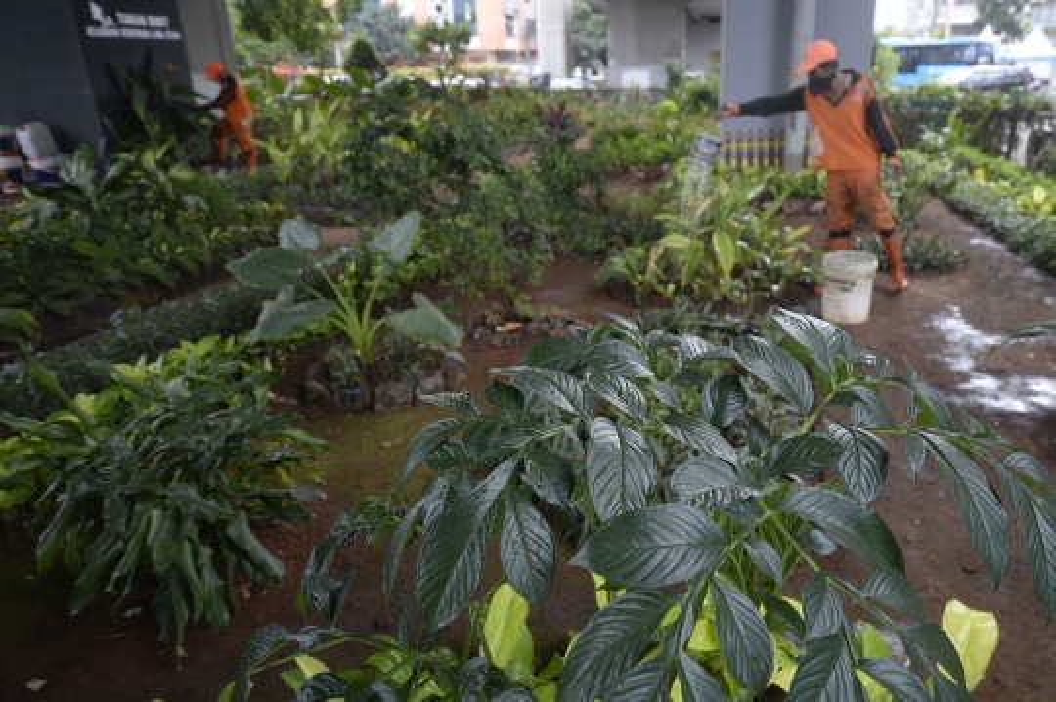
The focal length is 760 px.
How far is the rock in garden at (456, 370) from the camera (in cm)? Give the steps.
Opposite edges: (450, 349), (458, 389)
Actual span ≈ 21.5 cm
Apparent span = sqrt((458 - 450)^2 + (389 - 349)^2) = 41 px
Distance = focal length * actual span / apparent span = 760 * 21.5 / 41 = 398.5 cm
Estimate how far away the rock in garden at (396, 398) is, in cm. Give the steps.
Opposite edges: (374, 396), (413, 396)
Actual span ≈ 19.5 cm
Apparent span = 413 - 374 = 39 px
Distance = focal length * actual span / apparent span = 760 * 19.5 / 39 = 380.0 cm
